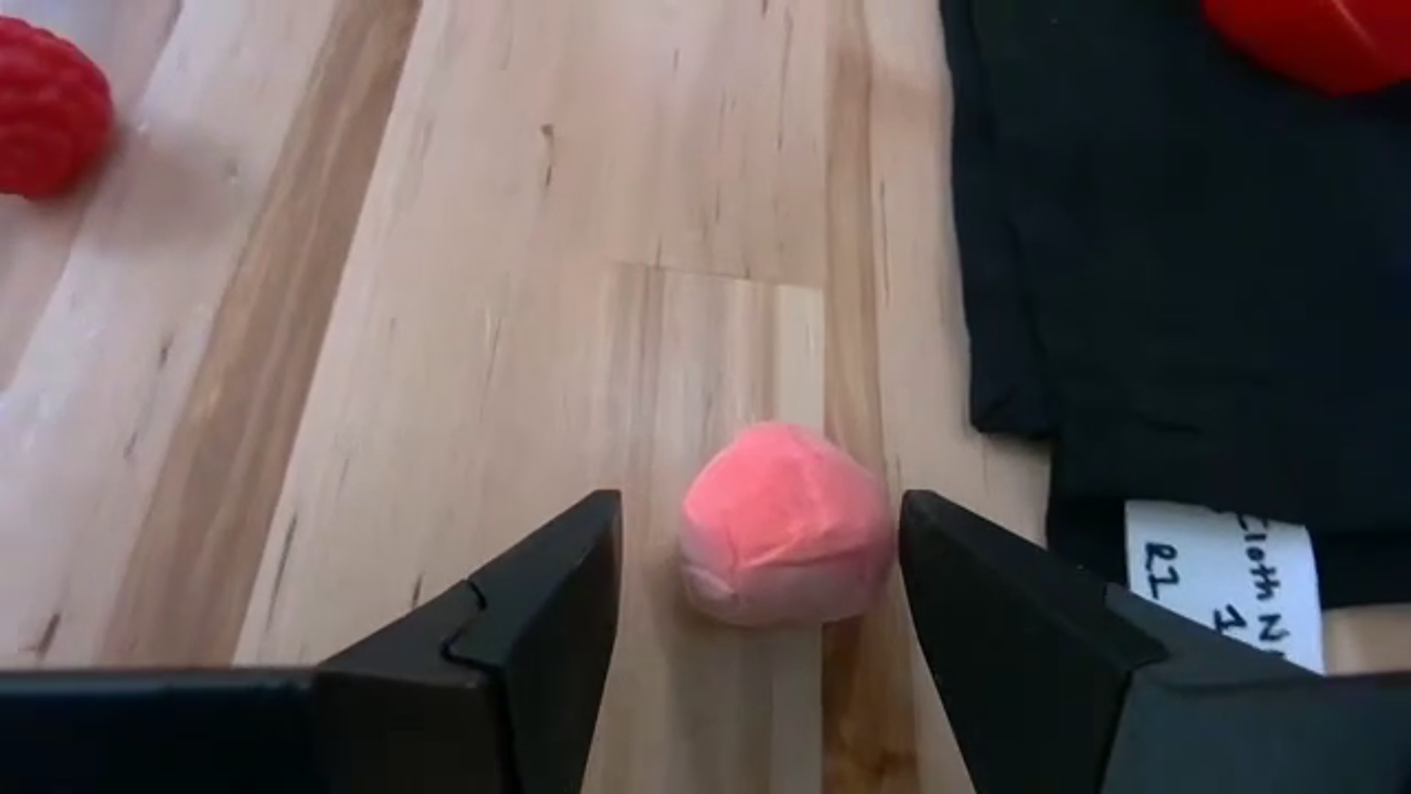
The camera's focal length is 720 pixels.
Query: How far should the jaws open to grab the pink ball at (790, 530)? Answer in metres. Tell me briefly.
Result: The pink ball at (790, 530) is approximately 0.028 metres in width.
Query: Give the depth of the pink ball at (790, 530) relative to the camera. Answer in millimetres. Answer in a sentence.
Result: From the viewpoint of this photo, the pink ball at (790, 530) is 92 millimetres away.
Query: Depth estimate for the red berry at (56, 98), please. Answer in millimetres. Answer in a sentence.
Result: The red berry at (56, 98) is at a depth of 114 millimetres.
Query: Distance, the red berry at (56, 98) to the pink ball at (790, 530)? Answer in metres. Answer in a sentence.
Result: Measured point to point, the red berry at (56, 98) and the pink ball at (790, 530) are 0.135 metres apart.
